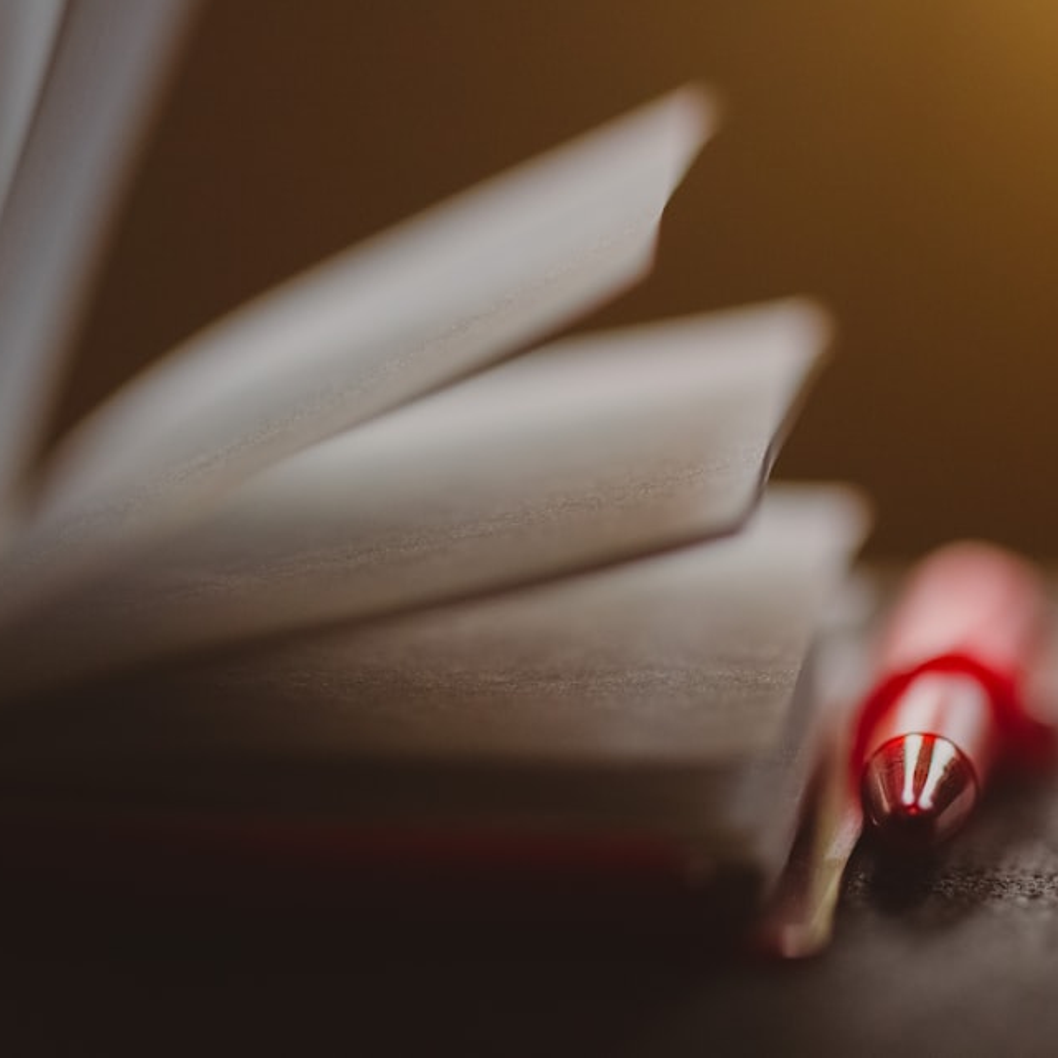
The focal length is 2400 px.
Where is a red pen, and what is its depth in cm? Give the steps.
Pixel: (954, 694)
Opposite edges: (902, 849), (1004, 552)
Size in the image = sqrt((1004 - 902)^2 + (849 - 552)^2) = 314 px
Actual size: about 3.4 cm
Distance from the camera = focal length * actual size / size in the image = 2400 * 3.4 / 314 = 26.0 cm
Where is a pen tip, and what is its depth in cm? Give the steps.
Pixel: (918, 791)
Opposite edges: (882, 840), (951, 743)
Size in the image = sqrt((951 - 882)^2 + (840 - 743)^2) = 119 px
Actual size: about 1.1 cm
Distance from the camera = focal length * actual size / size in the image = 2400 * 1.1 / 119 = 22.2 cm
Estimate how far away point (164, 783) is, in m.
0.224
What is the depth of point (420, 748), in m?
0.222
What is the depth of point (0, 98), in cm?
23.4
